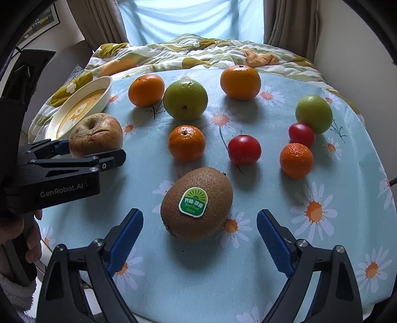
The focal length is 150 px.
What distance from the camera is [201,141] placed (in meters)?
0.145

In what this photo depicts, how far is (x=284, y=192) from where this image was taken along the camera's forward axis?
5.21 inches

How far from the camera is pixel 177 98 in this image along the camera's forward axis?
0.155 meters

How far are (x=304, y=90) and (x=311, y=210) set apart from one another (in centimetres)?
23.1

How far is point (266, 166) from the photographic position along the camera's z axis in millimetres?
148

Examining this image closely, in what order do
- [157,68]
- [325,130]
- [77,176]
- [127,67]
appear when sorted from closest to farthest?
[77,176], [325,130], [157,68], [127,67]

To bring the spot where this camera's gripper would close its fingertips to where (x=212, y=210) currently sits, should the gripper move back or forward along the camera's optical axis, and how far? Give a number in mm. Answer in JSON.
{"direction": "back", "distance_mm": 25}

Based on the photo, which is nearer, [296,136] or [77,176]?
[77,176]

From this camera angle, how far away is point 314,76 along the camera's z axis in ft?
1.574

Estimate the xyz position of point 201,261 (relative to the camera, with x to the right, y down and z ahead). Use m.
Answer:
(0.002, 0.078, 0.113)

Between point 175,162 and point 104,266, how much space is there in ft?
0.415

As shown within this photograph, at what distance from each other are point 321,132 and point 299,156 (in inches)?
2.89

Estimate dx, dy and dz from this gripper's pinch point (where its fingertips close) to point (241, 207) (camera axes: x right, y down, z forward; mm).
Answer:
(38, -2, 3)

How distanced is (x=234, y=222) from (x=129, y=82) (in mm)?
347

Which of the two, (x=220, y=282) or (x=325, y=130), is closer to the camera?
(x=220, y=282)

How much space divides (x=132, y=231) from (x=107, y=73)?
0.966 metres

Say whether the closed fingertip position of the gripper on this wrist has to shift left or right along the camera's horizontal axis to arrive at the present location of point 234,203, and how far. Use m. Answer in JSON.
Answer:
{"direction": "right", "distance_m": 0.031}

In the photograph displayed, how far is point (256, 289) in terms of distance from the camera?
0.093 meters

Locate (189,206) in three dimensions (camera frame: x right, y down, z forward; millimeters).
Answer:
(-6, 25, 101)

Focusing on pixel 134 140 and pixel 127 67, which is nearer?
pixel 134 140

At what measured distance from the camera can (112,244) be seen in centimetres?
6.4

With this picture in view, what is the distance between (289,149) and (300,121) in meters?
0.064

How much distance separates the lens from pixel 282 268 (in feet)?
0.201

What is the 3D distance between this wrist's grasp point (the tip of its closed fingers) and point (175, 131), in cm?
7.9

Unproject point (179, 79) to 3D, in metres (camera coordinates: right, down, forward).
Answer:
(-0.036, -0.171, 0.250)

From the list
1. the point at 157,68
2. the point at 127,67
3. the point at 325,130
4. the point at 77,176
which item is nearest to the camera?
the point at 77,176

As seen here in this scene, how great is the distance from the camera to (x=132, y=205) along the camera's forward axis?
14.5cm
